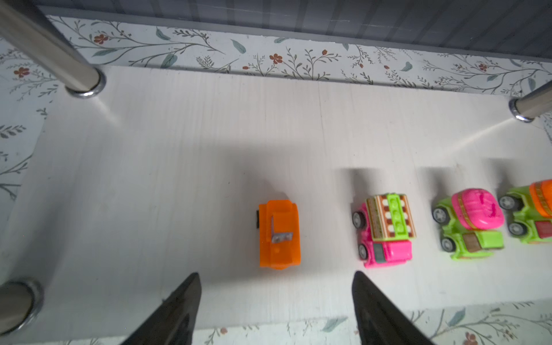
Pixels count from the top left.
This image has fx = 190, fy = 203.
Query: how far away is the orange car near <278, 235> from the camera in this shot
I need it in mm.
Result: 122 millimeters
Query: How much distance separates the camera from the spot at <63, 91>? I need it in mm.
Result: 165 millimeters
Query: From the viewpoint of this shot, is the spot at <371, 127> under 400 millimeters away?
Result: Yes
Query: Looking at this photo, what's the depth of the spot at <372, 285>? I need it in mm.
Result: 82 millimeters
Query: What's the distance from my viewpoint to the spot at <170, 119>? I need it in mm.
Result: 169 millimeters
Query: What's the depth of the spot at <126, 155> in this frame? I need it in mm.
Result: 155 millimeters
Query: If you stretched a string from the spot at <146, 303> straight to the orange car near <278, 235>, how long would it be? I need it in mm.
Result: 98 millimeters
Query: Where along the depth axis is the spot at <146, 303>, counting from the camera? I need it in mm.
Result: 128 millimeters
